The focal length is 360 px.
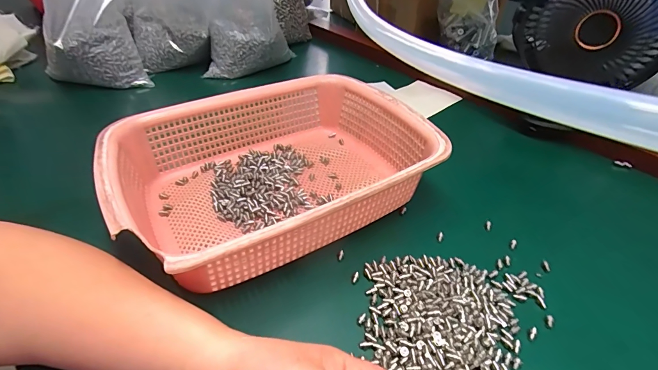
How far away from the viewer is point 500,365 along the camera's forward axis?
25.4cm

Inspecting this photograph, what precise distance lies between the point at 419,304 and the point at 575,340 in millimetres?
119

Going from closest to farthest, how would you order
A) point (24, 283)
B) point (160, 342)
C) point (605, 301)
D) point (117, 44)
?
point (160, 342)
point (24, 283)
point (605, 301)
point (117, 44)

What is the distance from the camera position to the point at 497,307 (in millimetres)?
286

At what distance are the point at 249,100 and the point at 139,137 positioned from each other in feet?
0.409

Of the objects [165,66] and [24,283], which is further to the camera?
[165,66]

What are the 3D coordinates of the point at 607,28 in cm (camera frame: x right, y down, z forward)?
(30.1, -16.9, 38.4)

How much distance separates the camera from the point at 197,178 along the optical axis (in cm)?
40.1

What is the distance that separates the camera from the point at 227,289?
0.287 meters

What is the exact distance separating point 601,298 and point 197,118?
0.421 m

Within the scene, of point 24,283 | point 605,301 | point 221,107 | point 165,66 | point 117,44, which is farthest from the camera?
point 165,66

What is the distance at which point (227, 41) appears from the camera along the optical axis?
1.912ft

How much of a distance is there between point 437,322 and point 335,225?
0.110 metres

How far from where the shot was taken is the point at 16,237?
25.1cm

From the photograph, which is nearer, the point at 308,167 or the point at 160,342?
the point at 160,342

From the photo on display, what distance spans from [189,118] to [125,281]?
200 mm

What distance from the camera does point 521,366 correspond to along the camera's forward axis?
25.5 centimetres

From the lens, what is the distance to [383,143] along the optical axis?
1.380 feet

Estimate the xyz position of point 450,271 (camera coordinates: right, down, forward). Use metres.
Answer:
(0.107, 0.076, 0.313)

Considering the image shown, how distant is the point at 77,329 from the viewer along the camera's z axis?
0.213m

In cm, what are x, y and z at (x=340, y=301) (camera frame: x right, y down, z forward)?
(0.9, 9.6, 29.2)

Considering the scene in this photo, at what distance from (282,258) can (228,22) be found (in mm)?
471

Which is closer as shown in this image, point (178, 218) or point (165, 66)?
point (178, 218)
